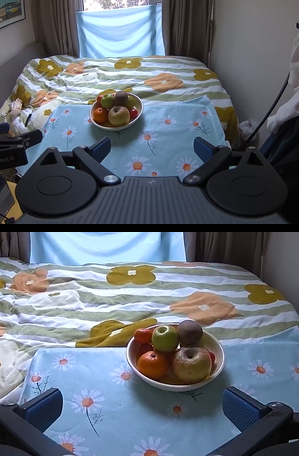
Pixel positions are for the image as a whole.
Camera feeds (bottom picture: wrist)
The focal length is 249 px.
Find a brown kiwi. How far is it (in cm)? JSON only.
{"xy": [189, 332], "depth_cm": 46.0}
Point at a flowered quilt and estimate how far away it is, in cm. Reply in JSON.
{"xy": [79, 303], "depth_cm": 111.1}
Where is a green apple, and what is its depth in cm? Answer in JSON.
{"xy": [165, 339], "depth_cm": 46.3}
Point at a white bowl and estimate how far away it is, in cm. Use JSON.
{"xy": [217, 366], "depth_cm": 47.4}
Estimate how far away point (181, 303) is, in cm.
109.4
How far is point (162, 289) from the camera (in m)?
1.199
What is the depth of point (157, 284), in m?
1.226
